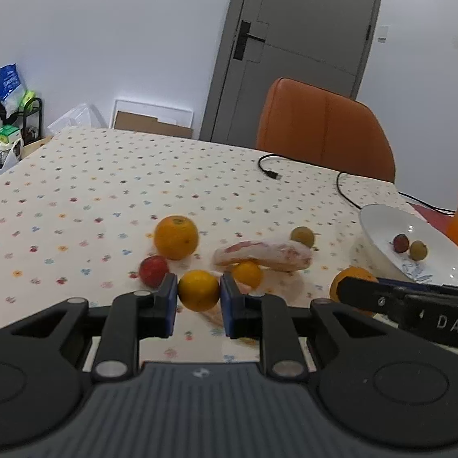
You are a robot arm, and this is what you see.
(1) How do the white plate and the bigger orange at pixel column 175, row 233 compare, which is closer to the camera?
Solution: The bigger orange is the nearer one.
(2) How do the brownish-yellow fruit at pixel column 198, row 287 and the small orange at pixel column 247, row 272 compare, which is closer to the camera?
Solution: The brownish-yellow fruit is the nearer one.
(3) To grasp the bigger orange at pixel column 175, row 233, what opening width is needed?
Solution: Around 37 mm across.
